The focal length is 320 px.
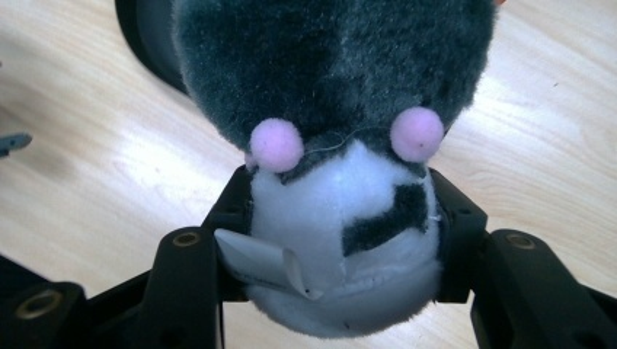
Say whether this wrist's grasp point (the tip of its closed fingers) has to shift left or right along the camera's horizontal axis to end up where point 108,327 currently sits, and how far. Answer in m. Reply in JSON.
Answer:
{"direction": "left", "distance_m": 0.046}

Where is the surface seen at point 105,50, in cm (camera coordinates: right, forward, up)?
(-18.8, 29.1, 11.5)

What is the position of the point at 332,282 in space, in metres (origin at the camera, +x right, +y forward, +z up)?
(0.005, 0.071, -0.024)

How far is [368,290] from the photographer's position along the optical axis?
7.1 cm

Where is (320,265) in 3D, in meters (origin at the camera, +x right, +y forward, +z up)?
(0.003, 0.071, -0.020)

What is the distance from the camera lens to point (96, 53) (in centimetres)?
29.2

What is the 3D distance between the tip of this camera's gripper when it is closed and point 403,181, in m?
0.04

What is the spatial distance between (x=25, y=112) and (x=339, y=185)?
1.203 feet

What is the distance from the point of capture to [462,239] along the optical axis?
0.245 ft

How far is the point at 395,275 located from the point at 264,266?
0.03 meters

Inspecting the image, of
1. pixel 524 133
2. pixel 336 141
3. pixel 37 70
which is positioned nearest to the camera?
pixel 336 141

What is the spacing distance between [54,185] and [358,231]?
0.35m

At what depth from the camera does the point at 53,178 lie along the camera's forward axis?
1.004ft

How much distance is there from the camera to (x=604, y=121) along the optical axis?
0.886 feet

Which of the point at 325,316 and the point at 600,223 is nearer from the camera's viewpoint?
the point at 325,316

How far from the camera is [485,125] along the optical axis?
0.28 meters

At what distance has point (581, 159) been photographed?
0.27 meters

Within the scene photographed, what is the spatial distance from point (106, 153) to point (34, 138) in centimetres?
7.4

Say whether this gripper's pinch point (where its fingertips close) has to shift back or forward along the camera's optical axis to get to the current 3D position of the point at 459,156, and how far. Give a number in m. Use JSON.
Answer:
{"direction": "forward", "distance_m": 0.168}

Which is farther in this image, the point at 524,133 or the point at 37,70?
the point at 37,70

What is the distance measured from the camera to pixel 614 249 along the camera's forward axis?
0.917 feet

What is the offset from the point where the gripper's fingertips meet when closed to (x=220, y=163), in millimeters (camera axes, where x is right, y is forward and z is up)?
(-90, 182, 16)

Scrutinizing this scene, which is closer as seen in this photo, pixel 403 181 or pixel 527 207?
pixel 403 181

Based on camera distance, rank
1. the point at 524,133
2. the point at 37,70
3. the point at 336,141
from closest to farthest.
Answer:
the point at 336,141 → the point at 524,133 → the point at 37,70

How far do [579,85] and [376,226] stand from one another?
0.31m

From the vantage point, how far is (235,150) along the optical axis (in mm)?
292

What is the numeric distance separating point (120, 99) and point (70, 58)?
2.35 inches
